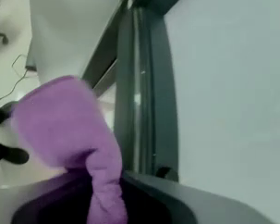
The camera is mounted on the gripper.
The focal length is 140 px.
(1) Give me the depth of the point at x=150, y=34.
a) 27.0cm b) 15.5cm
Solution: a)
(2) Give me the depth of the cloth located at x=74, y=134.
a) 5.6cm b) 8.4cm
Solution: b)
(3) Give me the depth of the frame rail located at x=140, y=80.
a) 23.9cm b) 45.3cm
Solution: a)
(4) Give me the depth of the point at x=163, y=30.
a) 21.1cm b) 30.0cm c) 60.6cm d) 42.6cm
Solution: b)
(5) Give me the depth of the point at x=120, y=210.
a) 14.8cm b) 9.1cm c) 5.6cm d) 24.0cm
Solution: b)
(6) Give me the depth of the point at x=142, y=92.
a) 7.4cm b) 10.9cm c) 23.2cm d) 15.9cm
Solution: c)
